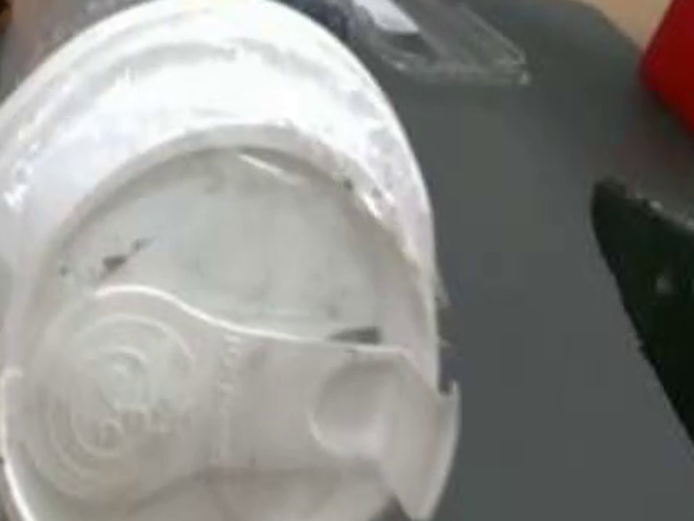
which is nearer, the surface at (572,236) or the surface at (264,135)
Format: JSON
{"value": "surface at (264,135)"}
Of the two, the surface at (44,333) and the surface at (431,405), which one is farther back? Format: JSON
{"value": "surface at (431,405)"}
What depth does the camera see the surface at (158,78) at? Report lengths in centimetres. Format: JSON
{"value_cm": 10.9}
